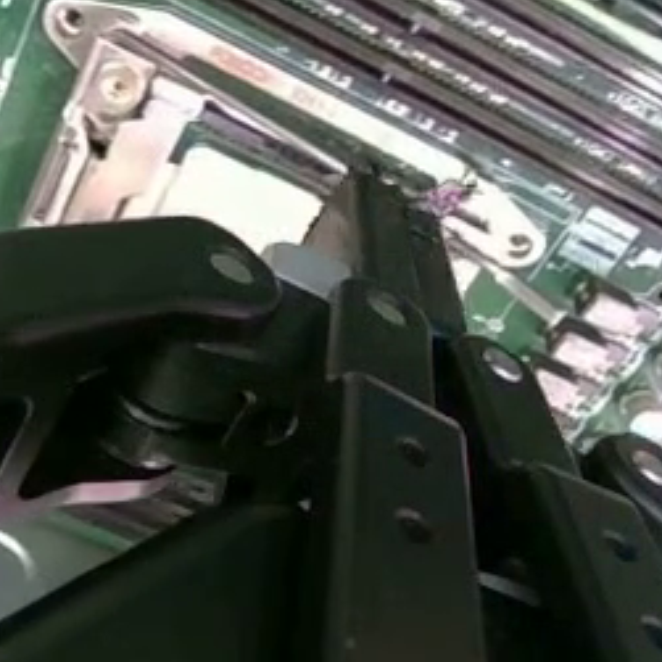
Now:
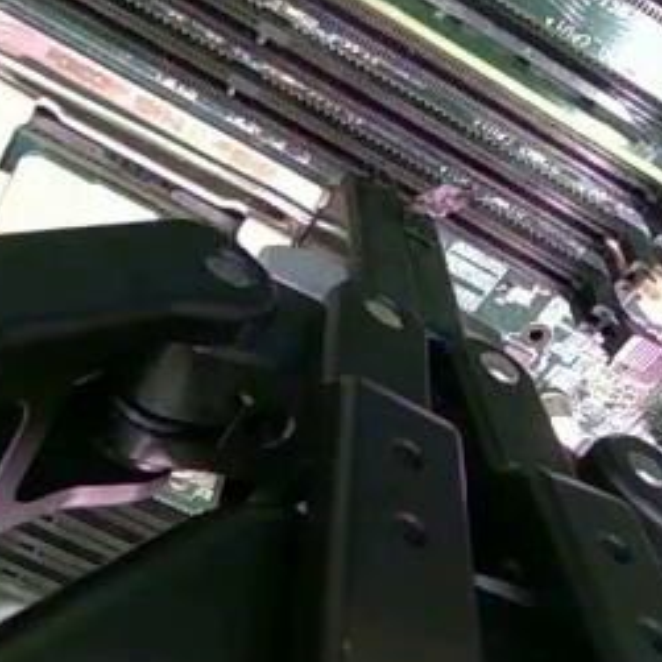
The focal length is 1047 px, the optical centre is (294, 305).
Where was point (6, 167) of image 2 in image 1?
[174, 159]
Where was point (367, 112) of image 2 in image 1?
[511, 90]
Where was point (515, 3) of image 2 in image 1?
out of view
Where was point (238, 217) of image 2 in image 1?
hidden
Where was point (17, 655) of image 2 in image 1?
on the gripper
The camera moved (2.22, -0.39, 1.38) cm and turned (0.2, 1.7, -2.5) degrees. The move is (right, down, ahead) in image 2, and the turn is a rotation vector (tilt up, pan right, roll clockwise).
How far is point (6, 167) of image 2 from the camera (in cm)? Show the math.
Match in image 1: (174, 159)
Lens distortion: small
Corrected for the turn = (174, 159) rotated by (-0.2, -1.7, 2.5) degrees = (149, 156)
Disparity in x = 149 − 6 = 143 px
Pixels from centre = 149 − 294 = -145 px
Depth = (focal length × move right − pixels from centre × move ahead) ÷ disparity = (1047 × 2.22 − (-145) × 1.38) ÷ 143 = (2324.34 − (-200.1)) ÷ 143 = 2524.44 ÷ 143 = 17.7 cm
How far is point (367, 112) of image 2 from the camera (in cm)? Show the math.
Match in image 1: (511, 90)
Lens distortion: small
Corrected for the turn = (511, 90) rotated by (-0.2, -1.7, 2.5) degrees = (488, 104)
Disparity in x = 488 − 367 = 121 px
Pixels from centre = 488 − 294 = 194 px
Depth = (focal length × move right − pixels from centre × move ahead) ÷ disparity = (1047 × 2.22 − 194 × 1.38) ÷ 121 = (2324.34 − 267.72) ÷ 121 = 2056.62 ÷ 121 = 17.0 cm
